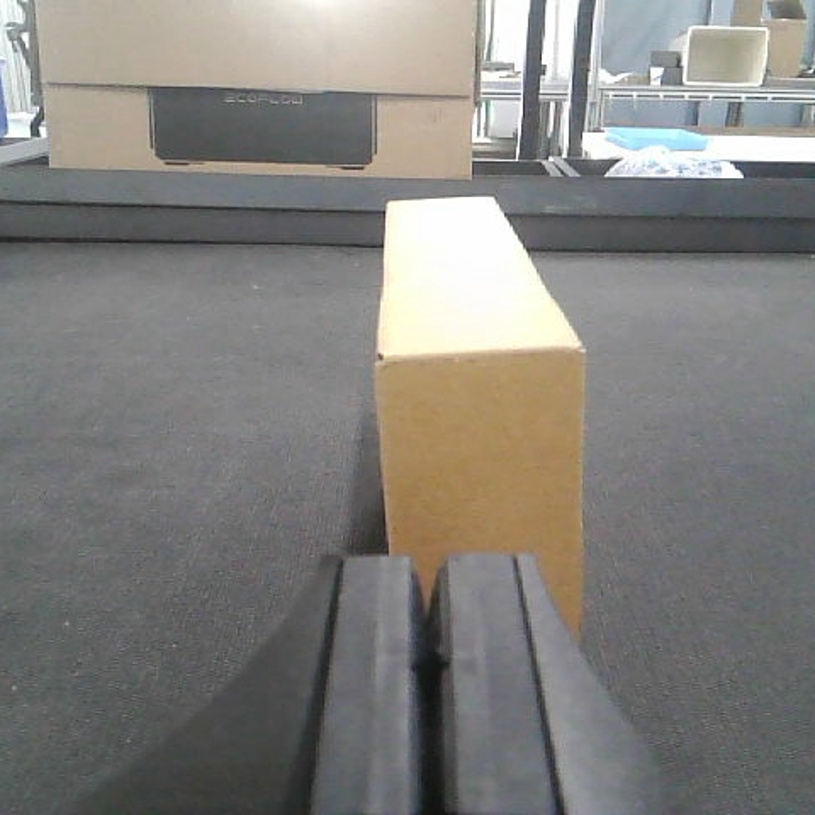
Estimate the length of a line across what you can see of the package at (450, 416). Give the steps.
True size: about 5.6 cm
Opposite edges: (377, 416), (582, 418)
Size in the image = sqrt((582 - 377)^2 + (418 - 416)^2) = 205 px
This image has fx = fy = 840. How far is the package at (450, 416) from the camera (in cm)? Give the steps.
Depth = focal length * true size / size in the image = 840 * 5.6 / 205 = 22.9 cm
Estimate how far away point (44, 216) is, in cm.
93.4
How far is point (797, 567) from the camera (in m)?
0.389
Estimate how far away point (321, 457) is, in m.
0.478
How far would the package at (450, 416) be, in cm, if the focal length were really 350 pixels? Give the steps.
Depth = focal length * true size / size in the image = 350 * 5.6 / 205 = 9.6 cm
